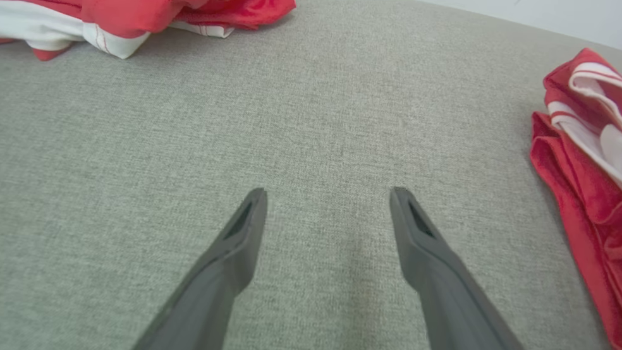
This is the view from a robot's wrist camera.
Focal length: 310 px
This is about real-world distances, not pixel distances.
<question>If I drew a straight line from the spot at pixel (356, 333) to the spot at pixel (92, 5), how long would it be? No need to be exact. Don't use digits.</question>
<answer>Twenty-one centimetres.</answer>
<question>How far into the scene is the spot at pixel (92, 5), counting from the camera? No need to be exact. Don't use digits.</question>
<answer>Seventeen centimetres.</answer>
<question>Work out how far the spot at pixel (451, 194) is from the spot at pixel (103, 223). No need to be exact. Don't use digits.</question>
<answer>Sixteen centimetres.</answer>
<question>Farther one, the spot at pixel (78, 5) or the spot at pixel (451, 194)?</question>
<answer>The spot at pixel (78, 5).</answer>
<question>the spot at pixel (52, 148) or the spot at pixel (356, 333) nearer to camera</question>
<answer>The spot at pixel (356, 333).</answer>
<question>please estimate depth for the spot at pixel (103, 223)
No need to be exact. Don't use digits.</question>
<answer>Thirteen centimetres.</answer>
